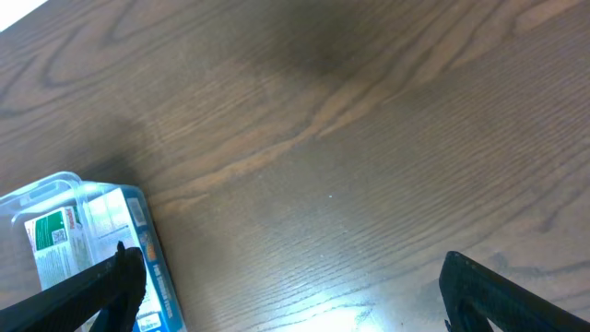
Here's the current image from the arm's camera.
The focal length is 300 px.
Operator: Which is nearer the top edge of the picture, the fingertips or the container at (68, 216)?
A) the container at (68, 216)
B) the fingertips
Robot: A) the container at (68, 216)
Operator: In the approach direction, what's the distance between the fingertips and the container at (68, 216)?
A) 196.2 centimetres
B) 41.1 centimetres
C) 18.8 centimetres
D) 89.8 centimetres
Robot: C) 18.8 centimetres
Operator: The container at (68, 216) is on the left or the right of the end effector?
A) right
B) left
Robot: B) left
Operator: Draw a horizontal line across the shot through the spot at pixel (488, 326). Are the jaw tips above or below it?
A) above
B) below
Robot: A) above
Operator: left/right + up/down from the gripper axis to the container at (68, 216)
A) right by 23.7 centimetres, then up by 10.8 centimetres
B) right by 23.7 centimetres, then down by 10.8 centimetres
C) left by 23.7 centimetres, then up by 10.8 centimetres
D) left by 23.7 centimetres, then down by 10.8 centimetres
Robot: D) left by 23.7 centimetres, then down by 10.8 centimetres
